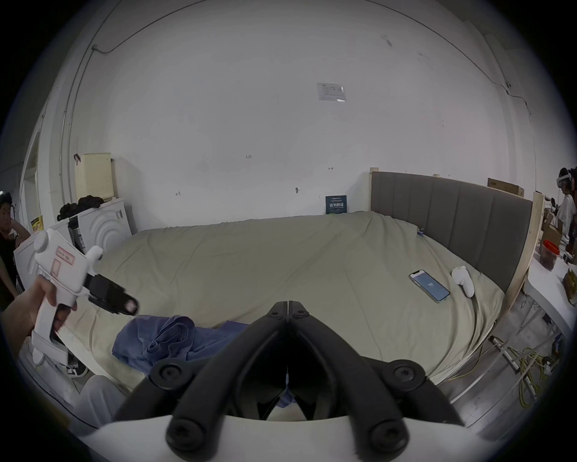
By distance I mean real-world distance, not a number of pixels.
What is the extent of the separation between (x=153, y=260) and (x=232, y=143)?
96.0cm

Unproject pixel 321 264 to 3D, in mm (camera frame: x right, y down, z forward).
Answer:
(113, 115, 583)

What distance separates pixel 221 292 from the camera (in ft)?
1.522

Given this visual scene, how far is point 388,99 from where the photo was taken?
102.4 centimetres

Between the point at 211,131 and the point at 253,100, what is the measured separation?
398 millimetres

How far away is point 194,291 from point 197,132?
121.1 centimetres

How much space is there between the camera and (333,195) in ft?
4.277

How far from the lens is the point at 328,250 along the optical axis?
673 mm

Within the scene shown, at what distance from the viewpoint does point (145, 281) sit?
0.486m

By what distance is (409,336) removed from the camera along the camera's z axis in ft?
0.875

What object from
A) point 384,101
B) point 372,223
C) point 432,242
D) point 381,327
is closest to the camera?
point 381,327

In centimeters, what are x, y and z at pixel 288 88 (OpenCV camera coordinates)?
(-0.4, -108.6, 100.2)

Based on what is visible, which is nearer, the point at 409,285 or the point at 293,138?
the point at 409,285

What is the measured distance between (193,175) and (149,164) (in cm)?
50.0

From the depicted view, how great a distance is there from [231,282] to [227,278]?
0.030m

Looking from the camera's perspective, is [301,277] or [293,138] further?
[293,138]

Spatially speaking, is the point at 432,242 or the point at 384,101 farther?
the point at 384,101

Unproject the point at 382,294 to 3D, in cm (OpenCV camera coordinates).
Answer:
(26.0, 17.6, 40.8)

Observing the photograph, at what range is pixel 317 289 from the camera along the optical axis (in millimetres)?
462

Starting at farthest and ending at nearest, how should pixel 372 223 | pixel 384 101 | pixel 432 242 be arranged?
pixel 384 101 > pixel 372 223 > pixel 432 242

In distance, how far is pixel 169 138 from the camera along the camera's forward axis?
1.055 m

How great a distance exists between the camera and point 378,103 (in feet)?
3.426

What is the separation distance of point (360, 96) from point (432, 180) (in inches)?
38.83
